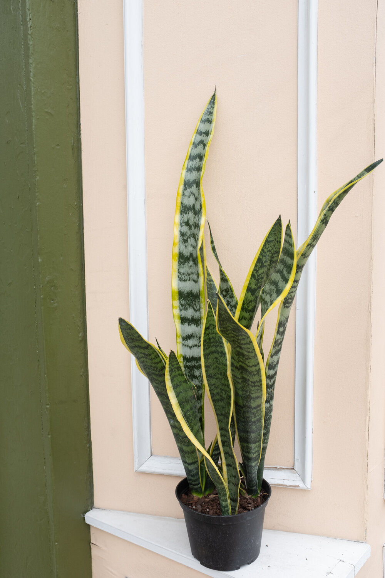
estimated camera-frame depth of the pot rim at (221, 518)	91.7 cm
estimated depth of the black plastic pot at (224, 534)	93.8 cm
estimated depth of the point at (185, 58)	111.6 cm
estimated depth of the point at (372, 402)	104.8 cm
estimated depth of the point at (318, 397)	107.6 cm
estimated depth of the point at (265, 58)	106.3 cm
